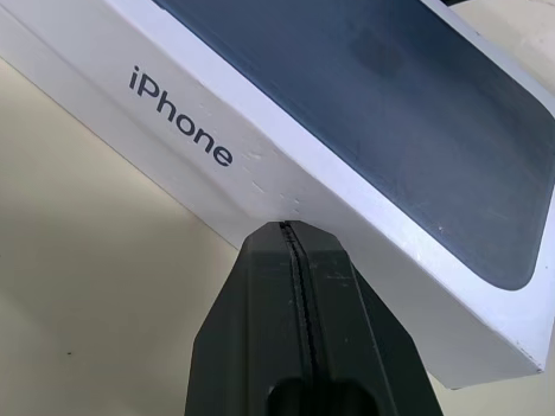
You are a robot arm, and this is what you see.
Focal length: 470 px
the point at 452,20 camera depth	139 millimetres.
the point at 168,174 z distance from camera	115 millimetres.
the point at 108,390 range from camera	97 millimetres.
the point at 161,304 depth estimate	110 millimetres.
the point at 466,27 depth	140 millimetres.
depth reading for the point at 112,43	90 millimetres.
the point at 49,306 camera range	98 millimetres.
